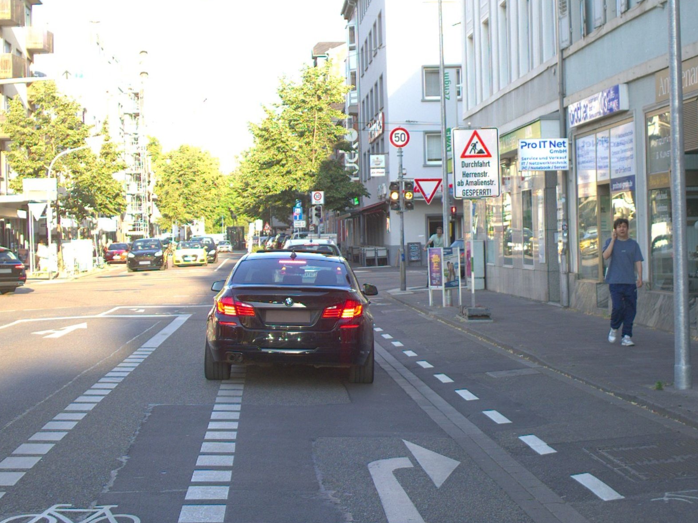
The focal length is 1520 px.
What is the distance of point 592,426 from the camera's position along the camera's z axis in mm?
12563

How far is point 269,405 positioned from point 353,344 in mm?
1318

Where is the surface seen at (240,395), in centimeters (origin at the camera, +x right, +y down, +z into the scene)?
(-114, 140, 1588)

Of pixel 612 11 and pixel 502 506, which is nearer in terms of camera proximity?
pixel 502 506

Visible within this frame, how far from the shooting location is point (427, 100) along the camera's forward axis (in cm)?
7210

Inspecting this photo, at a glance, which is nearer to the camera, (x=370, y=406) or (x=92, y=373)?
(x=370, y=406)

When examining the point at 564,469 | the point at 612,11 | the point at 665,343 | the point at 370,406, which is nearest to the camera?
the point at 564,469

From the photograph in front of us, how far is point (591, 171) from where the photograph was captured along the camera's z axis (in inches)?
1127

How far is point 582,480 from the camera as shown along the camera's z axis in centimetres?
997

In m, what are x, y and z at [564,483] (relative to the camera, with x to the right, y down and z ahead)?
(1.42, 1.45, 10.00)

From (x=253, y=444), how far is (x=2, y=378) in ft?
21.9

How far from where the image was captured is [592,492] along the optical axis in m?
9.48

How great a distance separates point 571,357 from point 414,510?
403 inches

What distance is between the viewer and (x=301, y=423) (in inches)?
531

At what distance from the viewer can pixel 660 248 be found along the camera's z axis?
77.2ft

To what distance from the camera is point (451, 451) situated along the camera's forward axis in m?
11.6

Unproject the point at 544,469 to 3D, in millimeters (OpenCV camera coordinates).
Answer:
(1380, 1462, 10774)

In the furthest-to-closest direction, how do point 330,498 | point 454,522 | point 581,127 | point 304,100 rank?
1. point 304,100
2. point 581,127
3. point 330,498
4. point 454,522

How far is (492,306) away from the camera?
107ft

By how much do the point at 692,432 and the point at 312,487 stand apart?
139 inches

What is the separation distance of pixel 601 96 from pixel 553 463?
1721cm

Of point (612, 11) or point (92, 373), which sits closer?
point (92, 373)

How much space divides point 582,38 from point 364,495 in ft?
67.0
